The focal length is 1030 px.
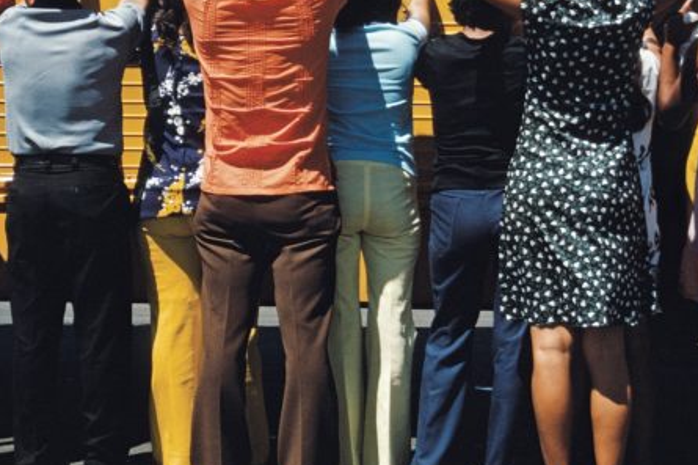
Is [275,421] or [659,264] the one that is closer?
[659,264]

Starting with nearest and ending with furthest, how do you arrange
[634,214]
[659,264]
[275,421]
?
1. [634,214]
2. [659,264]
3. [275,421]

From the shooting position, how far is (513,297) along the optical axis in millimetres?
3377

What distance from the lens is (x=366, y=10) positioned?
3618 mm

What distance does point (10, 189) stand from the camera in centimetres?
365

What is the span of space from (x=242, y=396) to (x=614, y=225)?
1.33 m

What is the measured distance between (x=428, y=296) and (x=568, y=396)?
105 cm

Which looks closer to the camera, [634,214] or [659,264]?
[634,214]

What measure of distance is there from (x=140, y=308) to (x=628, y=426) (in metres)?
5.90

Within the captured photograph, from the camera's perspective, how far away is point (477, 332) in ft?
24.6

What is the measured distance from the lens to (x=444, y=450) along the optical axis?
12.0 feet

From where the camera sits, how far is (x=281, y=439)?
3450 millimetres

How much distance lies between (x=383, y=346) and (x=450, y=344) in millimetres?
238

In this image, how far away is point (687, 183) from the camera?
13.4 ft

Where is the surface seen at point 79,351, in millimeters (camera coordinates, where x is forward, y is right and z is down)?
(3740, -974, 426)

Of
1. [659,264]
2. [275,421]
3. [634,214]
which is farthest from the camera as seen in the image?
[275,421]

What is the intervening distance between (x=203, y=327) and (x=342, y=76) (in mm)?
989

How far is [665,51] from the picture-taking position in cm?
363

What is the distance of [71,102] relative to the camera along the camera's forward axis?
3590 millimetres

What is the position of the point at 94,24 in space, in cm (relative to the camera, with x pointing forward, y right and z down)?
(357, -89, -73)

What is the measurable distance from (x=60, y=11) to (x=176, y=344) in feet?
4.15

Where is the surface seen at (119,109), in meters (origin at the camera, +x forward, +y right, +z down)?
(3.74, -0.84, -0.45)
